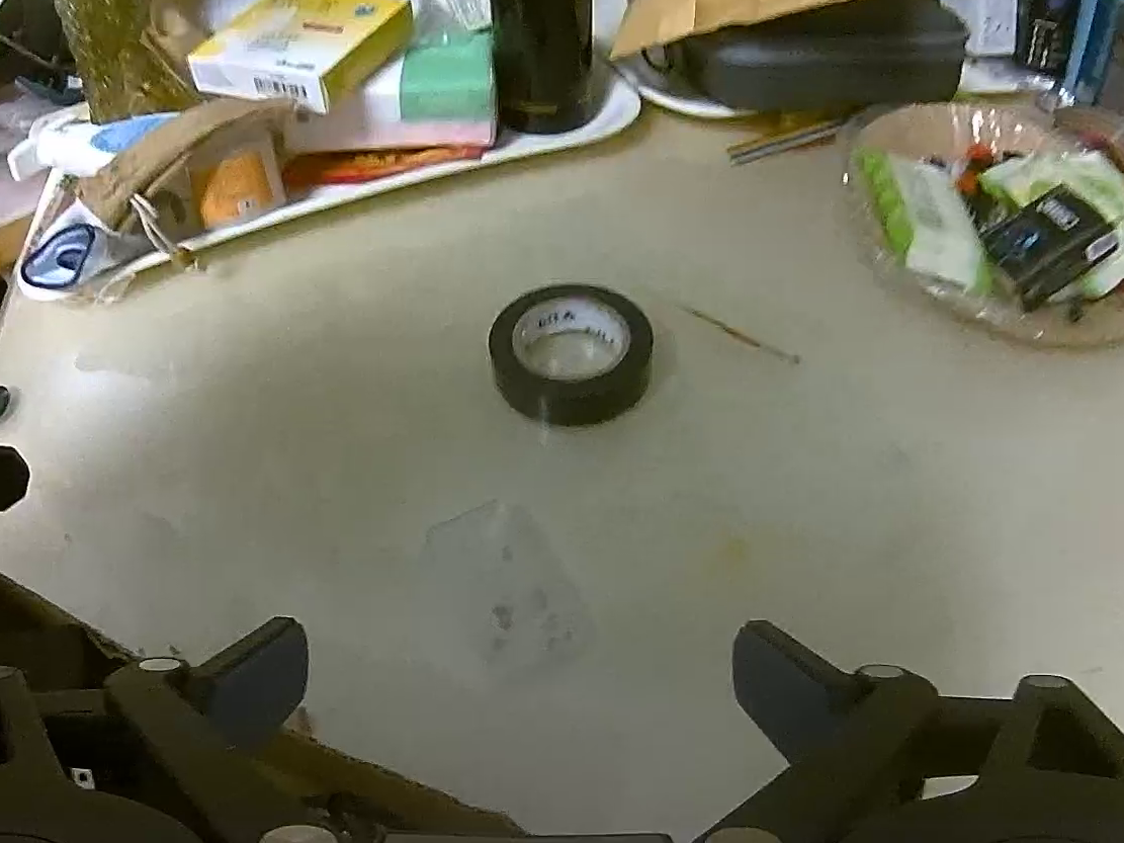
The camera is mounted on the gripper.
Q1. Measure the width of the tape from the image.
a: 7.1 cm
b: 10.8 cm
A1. a

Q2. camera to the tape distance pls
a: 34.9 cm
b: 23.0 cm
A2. a

